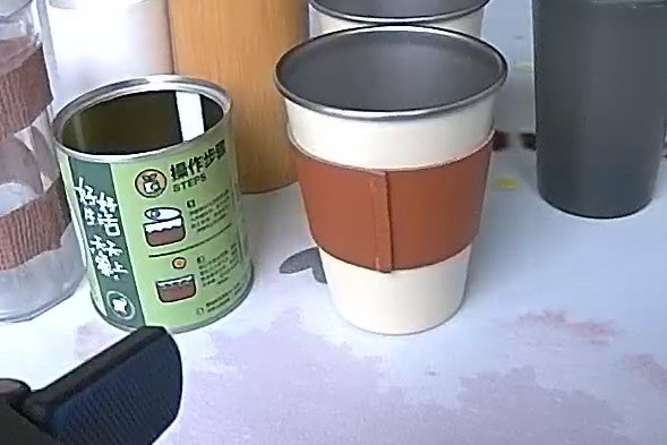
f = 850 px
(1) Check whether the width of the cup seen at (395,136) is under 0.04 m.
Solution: Nope
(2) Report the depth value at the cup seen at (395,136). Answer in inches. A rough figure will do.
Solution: Maybe 11 in.
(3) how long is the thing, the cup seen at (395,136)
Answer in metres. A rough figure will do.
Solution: About 0.12 m.
